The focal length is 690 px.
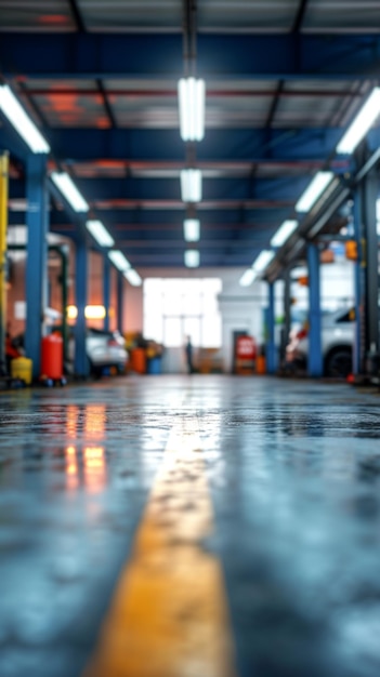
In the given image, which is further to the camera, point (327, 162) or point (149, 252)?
point (149, 252)

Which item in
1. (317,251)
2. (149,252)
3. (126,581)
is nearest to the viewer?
(126,581)

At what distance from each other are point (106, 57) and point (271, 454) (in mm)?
8199

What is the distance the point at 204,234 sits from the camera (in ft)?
70.8

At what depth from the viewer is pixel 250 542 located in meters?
1.27

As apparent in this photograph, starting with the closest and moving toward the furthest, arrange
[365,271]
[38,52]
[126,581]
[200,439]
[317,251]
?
[126,581], [200,439], [38,52], [365,271], [317,251]

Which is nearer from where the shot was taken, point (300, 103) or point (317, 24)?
point (317, 24)

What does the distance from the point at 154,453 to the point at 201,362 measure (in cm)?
2965

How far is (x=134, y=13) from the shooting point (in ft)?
30.0

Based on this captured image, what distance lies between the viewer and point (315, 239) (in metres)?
16.7

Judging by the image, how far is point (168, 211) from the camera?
18797mm

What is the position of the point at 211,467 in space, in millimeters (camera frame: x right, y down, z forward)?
(70, 416, 2209)

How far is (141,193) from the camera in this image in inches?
630

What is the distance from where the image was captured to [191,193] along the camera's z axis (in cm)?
1584

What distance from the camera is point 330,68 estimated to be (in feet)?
30.5

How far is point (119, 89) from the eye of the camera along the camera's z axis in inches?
450

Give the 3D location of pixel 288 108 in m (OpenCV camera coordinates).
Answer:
(1.76, -4.12, 12.28)

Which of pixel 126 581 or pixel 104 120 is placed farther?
pixel 104 120

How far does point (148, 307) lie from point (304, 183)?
713 inches

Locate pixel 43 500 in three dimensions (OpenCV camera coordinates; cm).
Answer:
(-36, 40, 171)

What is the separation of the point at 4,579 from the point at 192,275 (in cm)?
3144

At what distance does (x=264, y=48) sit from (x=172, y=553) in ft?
30.5

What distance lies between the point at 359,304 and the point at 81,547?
10513 millimetres
